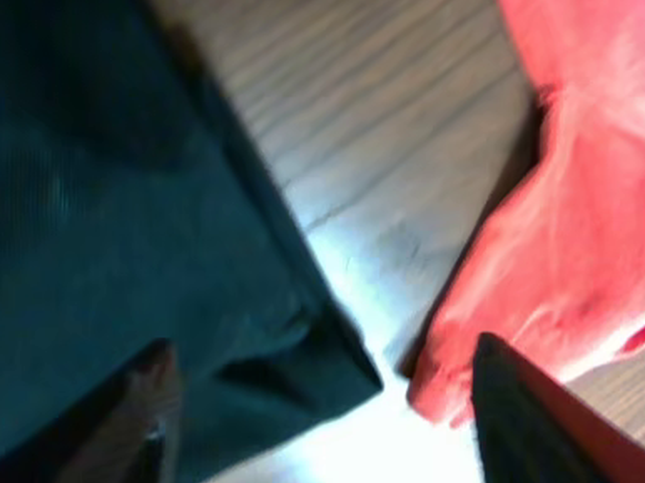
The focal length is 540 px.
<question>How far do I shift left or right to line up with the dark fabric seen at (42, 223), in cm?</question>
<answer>7.7 left</answer>
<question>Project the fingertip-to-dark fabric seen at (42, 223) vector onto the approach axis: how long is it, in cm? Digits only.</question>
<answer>5.8</answer>
